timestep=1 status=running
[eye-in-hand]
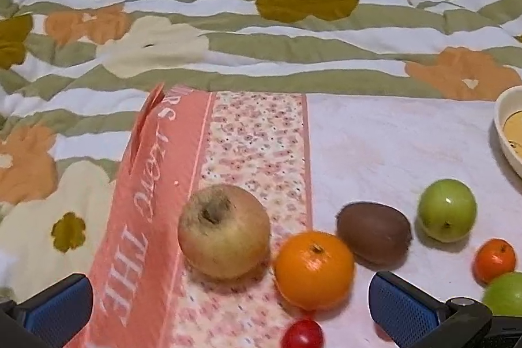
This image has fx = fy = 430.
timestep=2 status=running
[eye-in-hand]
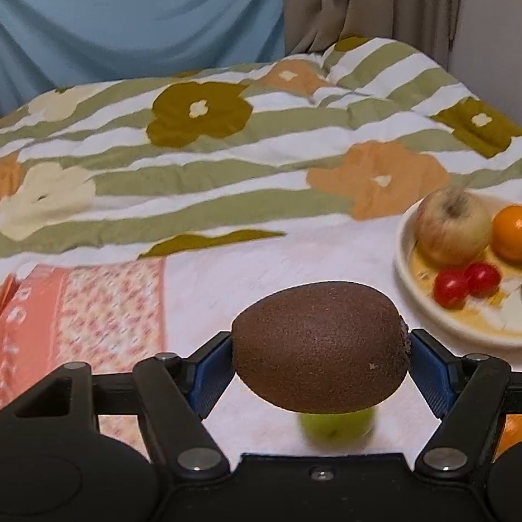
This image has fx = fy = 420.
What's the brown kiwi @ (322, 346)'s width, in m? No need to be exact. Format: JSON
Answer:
{"value_m": 0.06}
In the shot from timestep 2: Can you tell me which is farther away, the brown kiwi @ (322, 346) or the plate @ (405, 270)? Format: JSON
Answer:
{"value": "plate"}
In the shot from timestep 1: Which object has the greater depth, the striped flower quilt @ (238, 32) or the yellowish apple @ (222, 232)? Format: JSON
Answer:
{"value": "striped flower quilt"}
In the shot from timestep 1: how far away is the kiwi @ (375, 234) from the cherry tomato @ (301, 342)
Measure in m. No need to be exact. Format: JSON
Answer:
{"value_m": 0.11}
